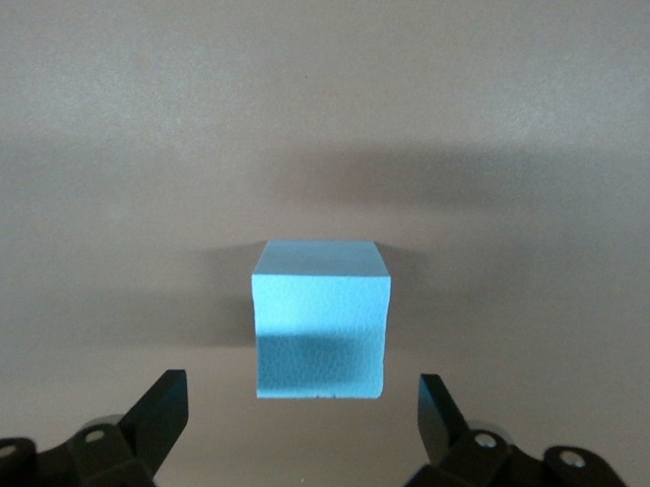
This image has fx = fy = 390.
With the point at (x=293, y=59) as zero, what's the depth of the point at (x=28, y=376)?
3.8 cm, approximately.
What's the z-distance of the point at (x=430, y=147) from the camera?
Approximately 20.9 cm.
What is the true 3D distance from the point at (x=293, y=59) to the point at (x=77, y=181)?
The distance is about 12.9 cm.
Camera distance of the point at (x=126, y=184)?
20.7 cm or so.
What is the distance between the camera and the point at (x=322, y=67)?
Around 19.7 cm.
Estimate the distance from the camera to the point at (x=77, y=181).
Around 20.6 cm.
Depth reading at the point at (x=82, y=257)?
Its depth is about 21.6 cm.
